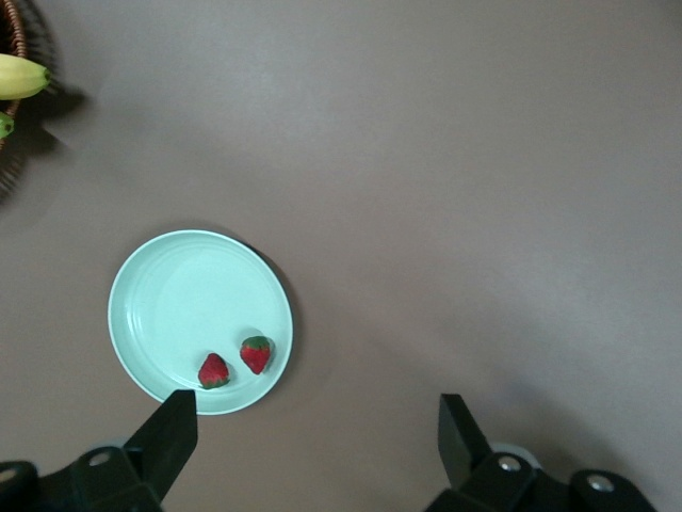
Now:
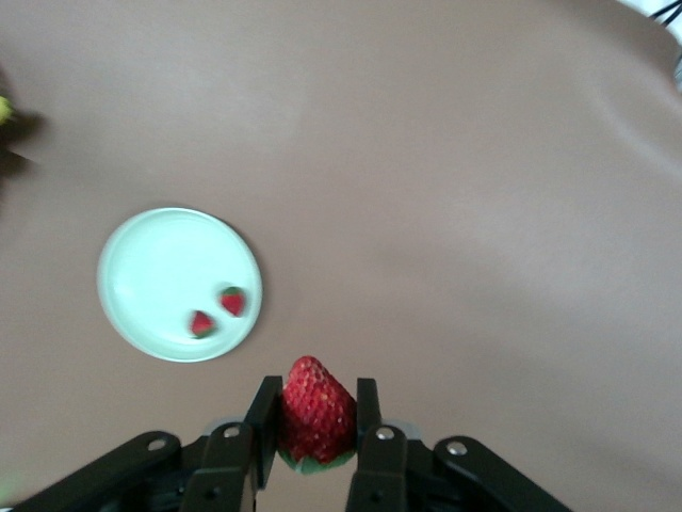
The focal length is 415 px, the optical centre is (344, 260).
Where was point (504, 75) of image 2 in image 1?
[649, 149]
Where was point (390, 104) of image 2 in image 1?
[497, 158]
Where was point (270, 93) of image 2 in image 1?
[353, 118]
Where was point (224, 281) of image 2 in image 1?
[250, 325]
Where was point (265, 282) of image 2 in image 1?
[299, 336]
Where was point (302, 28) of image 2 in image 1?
[409, 47]
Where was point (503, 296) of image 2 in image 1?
[586, 415]
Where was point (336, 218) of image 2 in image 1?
[401, 280]
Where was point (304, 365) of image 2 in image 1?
moved
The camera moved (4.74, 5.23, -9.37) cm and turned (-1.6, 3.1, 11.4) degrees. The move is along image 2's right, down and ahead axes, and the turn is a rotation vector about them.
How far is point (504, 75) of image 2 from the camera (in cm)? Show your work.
In image 1: (649, 149)
Lens distortion: small
With the camera's turn undone = (649, 149) rotated by (1.6, -3.1, -11.4) degrees = (591, 86)
Parallax in x = 591 - 504 = 87 px
Pixels from centre = 591 - 344 = 247 px
Depth = (focal length * move right - pixels from centre * move ahead) / parallax = (415 * 4.74 - 247 * (-9.37)) / 87 = (1967.1 - (-2314.39)) / 87 = 4281.49 / 87 = 49.2 cm
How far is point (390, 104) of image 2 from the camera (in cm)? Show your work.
In image 1: (497, 158)
Lens distortion: small
With the camera's turn undone = (497, 158) rotated by (1.6, -3.1, -11.4) degrees = (449, 122)
Parallax in x = 449 - 390 = 59 px
Pixels from centre = 449 - 344 = 105 px
Depth = (focal length * move right - pixels from centre * move ahead) / parallax = (415 * 4.74 - 105 * (-9.37)) / 59 = (1967.1 - (-983.85)) / 59 = 2950.95 / 59 = 50.0 cm
